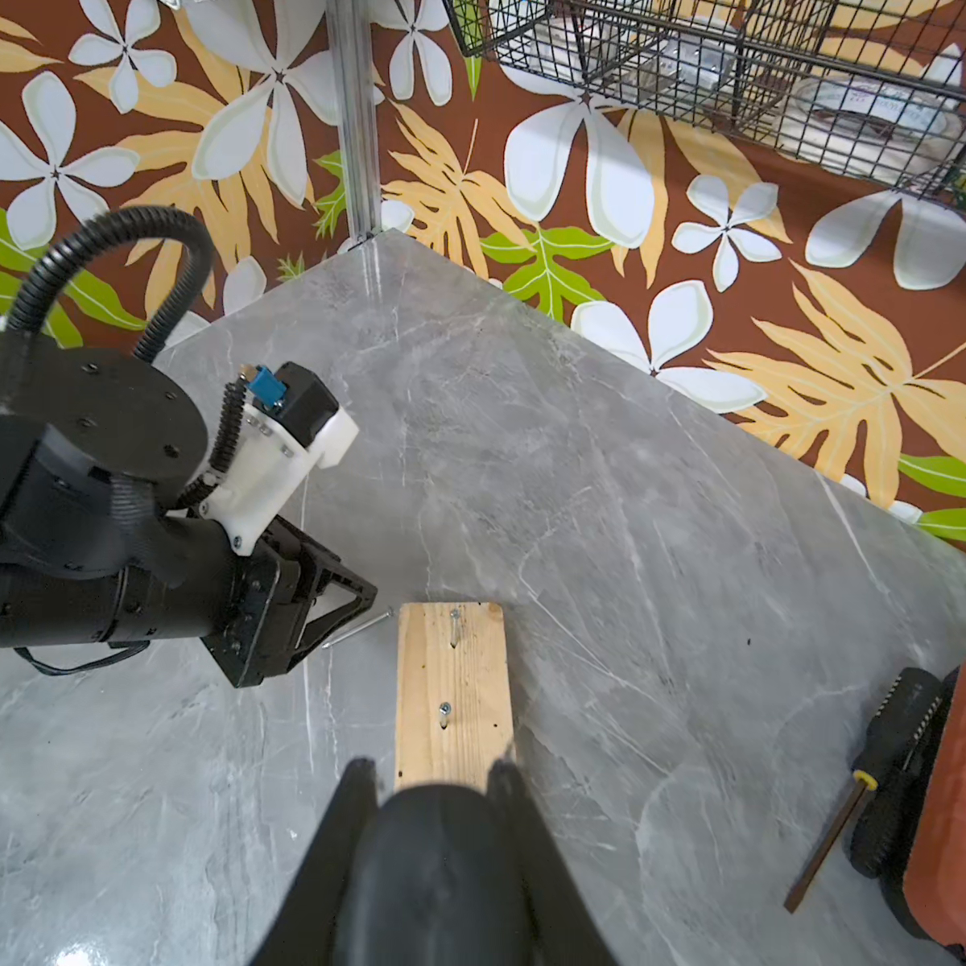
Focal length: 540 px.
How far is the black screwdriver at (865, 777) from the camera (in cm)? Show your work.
Actual size ≈ 18.7 cm
Edge pixels: (787, 909), (928, 672)
Apparent size = √((928 - 787)² + (909 - 672)²) = 276 px
Distance from the camera = focal length · actual size / apparent size = 540 · 18.7 / 276 = 36.6 cm
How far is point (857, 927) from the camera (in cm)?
32.9
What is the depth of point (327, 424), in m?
0.286
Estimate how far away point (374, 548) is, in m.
0.485
